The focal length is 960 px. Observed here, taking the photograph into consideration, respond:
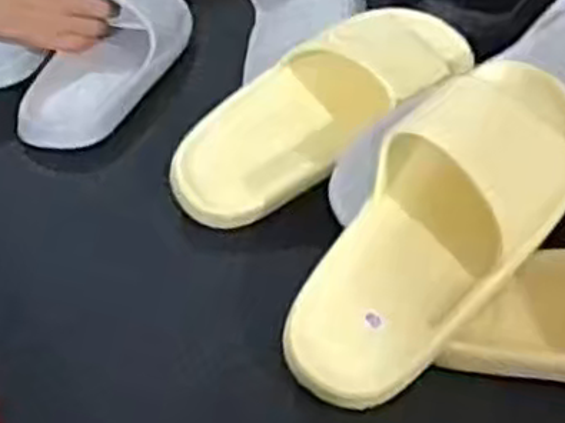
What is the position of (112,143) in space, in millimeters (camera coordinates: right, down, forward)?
(-141, -56, 784)

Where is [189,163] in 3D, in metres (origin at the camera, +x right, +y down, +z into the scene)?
(-0.069, -0.036, 0.704)

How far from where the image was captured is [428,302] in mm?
598

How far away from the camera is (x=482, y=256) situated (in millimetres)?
597

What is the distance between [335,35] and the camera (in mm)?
729

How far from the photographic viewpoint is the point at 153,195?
73.2 centimetres

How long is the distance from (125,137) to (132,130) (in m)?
0.01

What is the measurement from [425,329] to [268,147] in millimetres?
196

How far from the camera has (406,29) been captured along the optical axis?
2.458 feet

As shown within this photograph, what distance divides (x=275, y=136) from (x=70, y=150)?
0.18m

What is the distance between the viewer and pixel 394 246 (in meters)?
0.61

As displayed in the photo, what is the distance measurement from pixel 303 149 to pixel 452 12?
24.6 cm

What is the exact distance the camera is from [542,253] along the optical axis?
620 millimetres

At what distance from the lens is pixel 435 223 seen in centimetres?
61.7

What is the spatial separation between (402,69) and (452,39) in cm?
8.9

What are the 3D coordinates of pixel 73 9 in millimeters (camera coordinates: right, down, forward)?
(-192, -186, 860)

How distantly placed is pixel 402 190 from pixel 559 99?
12.5 centimetres

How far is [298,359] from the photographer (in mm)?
591
